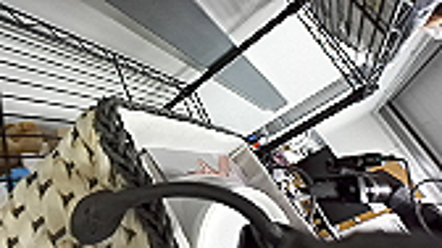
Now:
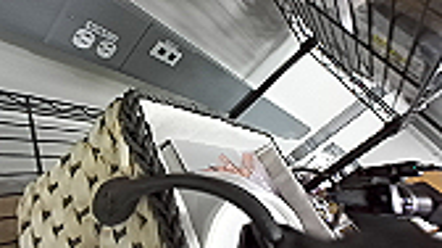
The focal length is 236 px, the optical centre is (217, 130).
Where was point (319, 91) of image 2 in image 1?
[300, 62]
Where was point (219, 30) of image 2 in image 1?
out of view
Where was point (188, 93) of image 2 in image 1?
[166, 34]
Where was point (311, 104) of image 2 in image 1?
[291, 75]
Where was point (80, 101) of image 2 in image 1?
[46, 21]
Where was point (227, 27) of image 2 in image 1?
out of view
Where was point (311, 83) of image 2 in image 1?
[294, 51]
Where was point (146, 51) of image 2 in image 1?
out of view
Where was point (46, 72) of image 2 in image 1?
out of view
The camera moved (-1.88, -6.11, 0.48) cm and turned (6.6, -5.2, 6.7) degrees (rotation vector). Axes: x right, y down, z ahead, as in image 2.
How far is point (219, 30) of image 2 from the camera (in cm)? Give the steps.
Match in image 1: out of view, so can't triangulate
Depth by eye ≈ 57.8 cm
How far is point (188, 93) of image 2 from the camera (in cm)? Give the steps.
Match in image 1: (166, 34)
Lens distortion: small
With the camera's turn undone = (166, 34) rotated by (-6.6, 5.2, -6.7) degrees = (181, 71)
Shift in y = 71 − 93 = -22 px
Pixels from centre = 71 − 130 = -59 px
Depth = (focal length × move down − pixels from centre × move ahead) / shift = (236 × (-6.11) − (-59) × 0.48) / (-22) = (-1441.96 − (-28.32)) / (-22) = -1413.64 / (-22) = 64.3 cm
